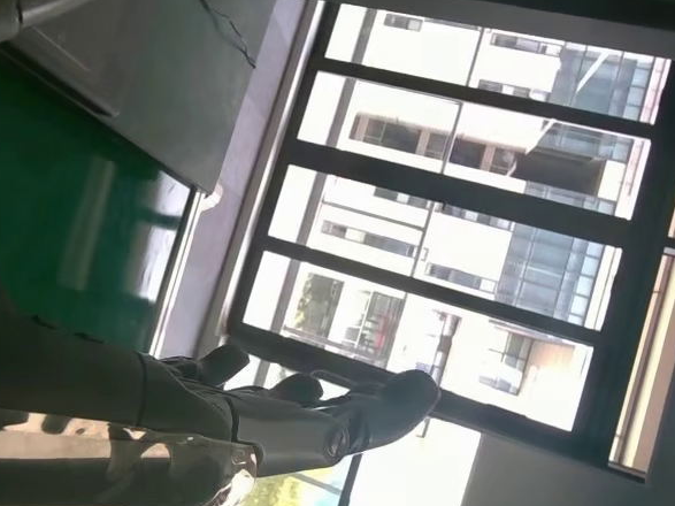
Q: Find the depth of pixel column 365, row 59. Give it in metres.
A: Approx. 2.174 metres.
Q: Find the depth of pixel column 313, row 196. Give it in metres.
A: Approx. 2.134 metres.
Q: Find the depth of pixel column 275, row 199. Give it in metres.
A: Approx. 2.118 metres.
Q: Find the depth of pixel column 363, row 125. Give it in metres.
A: Approx. 2.130 metres.
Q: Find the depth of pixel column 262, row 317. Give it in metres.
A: Approx. 2.095 metres.
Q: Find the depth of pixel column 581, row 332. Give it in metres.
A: Approx. 1.854 metres.
